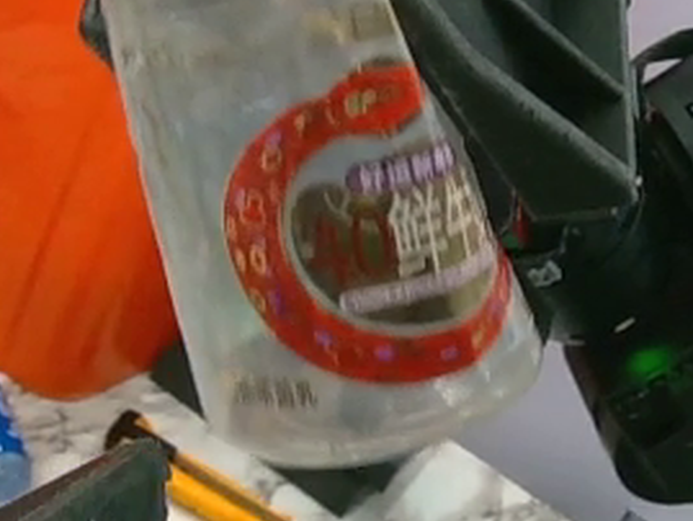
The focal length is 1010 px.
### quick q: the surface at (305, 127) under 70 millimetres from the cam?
No

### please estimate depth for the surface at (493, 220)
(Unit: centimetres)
19.3 centimetres

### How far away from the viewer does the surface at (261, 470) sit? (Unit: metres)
0.659 metres

